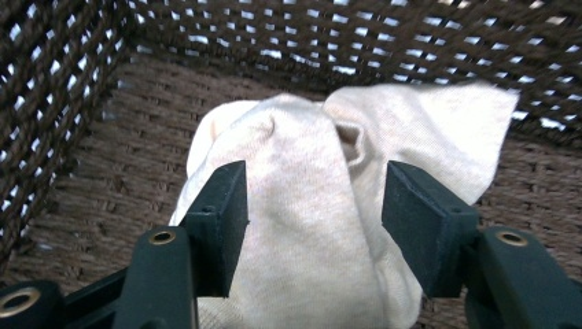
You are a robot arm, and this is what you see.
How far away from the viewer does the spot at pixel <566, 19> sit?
Depth: 12.0 centimeters.
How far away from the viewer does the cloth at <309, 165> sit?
Depth: 11.5 centimeters.
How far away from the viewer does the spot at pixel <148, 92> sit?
Depth: 18.9 centimeters.
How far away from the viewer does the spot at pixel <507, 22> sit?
Depth: 12.8 centimeters.
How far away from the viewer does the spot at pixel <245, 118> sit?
Depth: 12.7 centimeters.
